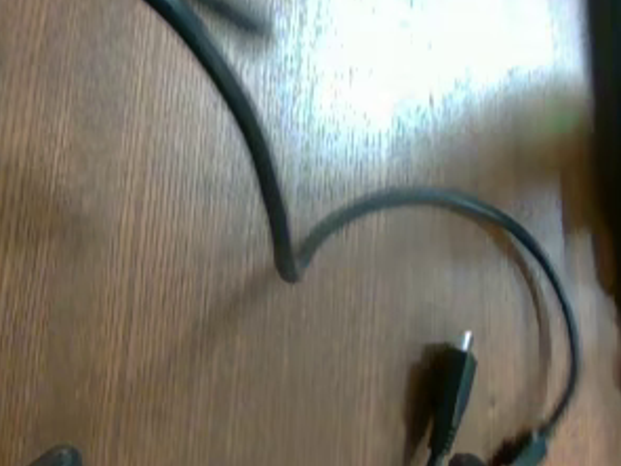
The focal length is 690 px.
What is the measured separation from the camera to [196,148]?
278 mm

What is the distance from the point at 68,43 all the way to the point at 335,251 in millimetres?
137

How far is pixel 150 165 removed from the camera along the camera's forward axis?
26.9 centimetres

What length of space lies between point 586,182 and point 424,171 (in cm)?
9.9

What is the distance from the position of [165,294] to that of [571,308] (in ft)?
0.651

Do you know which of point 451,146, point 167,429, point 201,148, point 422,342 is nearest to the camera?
point 167,429

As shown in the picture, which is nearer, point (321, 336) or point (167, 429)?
point (167, 429)

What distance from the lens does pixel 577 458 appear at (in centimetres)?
32.4

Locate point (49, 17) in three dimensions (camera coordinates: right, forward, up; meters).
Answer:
(-0.103, 0.265, 0.084)

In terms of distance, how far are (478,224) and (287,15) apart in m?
0.131

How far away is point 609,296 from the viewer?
0.352 metres

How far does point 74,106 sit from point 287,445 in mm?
156

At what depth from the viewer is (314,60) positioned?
309mm

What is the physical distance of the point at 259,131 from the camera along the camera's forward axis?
0.937 feet

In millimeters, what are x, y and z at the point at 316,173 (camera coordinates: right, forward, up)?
(2, 298, 26)

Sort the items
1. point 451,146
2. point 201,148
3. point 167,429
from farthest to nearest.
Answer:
point 451,146 → point 201,148 → point 167,429

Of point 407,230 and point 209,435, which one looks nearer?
point 209,435

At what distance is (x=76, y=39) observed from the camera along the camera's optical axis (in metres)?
0.267

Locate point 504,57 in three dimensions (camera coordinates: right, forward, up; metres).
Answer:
(0.098, 0.356, 0.089)

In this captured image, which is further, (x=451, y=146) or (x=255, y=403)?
(x=451, y=146)

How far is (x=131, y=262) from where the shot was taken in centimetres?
25.8

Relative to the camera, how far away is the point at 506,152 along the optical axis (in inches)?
13.51

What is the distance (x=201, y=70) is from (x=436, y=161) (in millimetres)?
117
